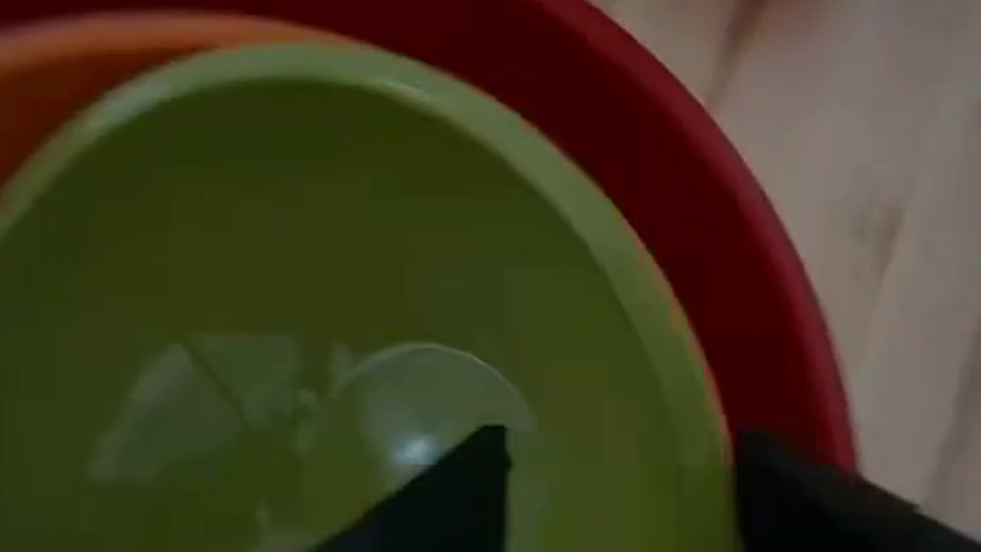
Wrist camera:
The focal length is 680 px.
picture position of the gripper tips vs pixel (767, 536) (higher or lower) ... higher
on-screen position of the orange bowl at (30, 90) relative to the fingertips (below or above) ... above
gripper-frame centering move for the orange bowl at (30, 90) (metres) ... left 0.122, then up 0.058
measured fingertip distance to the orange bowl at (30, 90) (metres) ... 0.144
